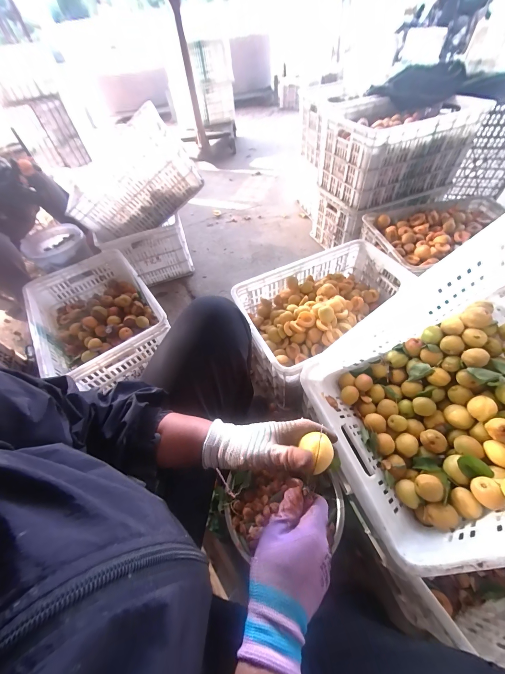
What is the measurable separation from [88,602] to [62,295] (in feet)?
4.23

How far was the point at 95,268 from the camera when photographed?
1130 millimetres

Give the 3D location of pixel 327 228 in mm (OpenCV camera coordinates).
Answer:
(374, -543, 1225)

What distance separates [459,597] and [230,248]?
1550 millimetres

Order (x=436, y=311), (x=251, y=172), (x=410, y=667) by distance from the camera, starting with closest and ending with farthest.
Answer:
1. (x=410, y=667)
2. (x=436, y=311)
3. (x=251, y=172)

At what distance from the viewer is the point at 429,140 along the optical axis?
792mm

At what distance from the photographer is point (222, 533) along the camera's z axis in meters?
0.65

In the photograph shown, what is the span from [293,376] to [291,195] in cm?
145.6

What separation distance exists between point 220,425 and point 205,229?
5.460 ft

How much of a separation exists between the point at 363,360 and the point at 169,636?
0.57 metres

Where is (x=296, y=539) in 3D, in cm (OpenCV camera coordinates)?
(4.7, 21.5, 27.0)

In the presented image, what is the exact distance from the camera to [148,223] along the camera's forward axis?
4.228 ft

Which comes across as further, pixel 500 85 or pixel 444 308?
pixel 500 85

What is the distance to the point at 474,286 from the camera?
0.48 m

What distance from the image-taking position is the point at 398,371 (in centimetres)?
58.9

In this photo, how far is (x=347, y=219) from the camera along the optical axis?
1037 mm

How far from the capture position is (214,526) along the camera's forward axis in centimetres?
65.4

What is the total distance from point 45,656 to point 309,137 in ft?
5.13

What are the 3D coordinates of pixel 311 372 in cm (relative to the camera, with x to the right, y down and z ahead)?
(13.1, 7.7, 55.2)

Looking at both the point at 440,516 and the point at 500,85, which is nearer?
the point at 440,516

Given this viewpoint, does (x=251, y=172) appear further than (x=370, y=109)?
Yes

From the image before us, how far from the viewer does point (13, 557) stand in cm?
12.7

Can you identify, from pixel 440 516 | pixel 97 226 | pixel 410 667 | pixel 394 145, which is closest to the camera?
pixel 410 667
